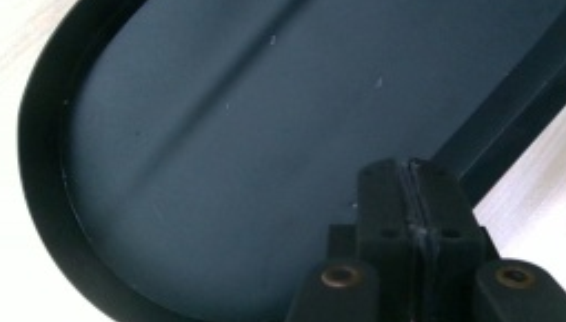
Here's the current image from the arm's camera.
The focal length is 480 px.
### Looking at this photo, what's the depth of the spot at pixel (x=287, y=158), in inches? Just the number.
8.2

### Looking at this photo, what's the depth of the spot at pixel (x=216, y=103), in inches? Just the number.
8.1

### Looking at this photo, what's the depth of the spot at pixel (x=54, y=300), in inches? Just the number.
8.2

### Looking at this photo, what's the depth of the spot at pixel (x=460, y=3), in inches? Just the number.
8.2

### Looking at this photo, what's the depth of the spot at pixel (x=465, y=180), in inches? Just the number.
8.2

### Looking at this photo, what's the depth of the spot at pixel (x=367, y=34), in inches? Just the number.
8.2

